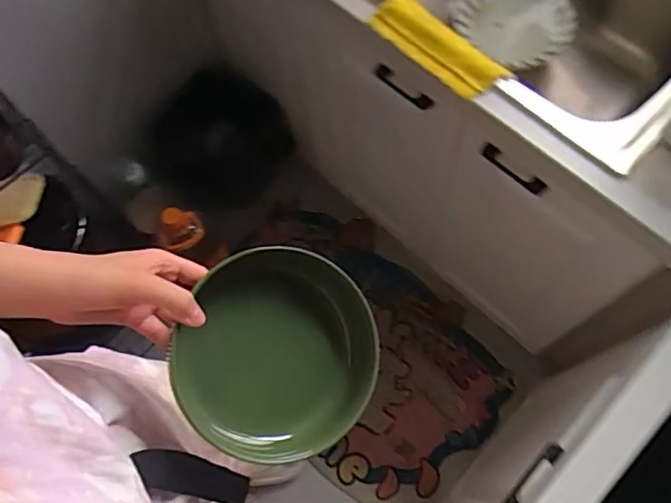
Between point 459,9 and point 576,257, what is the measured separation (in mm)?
465

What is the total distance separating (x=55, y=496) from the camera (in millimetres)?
286

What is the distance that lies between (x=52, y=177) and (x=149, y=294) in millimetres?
777

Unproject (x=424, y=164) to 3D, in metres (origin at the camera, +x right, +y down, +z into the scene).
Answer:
(0.164, -0.160, 1.083)

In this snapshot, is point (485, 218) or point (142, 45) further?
point (142, 45)

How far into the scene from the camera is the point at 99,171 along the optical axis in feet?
4.148

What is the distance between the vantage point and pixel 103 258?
1.525 feet

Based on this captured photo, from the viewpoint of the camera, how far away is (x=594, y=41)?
935 millimetres

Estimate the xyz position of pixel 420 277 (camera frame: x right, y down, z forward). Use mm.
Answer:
(218, 68, 1503)

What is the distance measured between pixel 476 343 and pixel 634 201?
77.3cm

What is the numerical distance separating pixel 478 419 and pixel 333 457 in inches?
14.12

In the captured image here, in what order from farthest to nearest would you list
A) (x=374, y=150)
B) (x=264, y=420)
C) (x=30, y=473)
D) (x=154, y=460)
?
(x=374, y=150) → (x=264, y=420) → (x=154, y=460) → (x=30, y=473)

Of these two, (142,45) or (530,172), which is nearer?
(530,172)

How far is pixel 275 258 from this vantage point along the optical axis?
0.507m

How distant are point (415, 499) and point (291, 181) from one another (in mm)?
839

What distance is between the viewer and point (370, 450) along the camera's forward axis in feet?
4.606

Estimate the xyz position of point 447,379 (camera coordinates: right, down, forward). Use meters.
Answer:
(0.276, 0.317, 1.448)

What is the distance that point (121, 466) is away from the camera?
0.352 metres

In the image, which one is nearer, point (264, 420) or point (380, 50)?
point (264, 420)

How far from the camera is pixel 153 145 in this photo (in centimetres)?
151.2

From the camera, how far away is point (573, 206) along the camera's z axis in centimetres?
81.6

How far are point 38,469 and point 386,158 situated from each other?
1.004 m

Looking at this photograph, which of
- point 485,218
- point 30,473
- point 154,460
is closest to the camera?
point 30,473
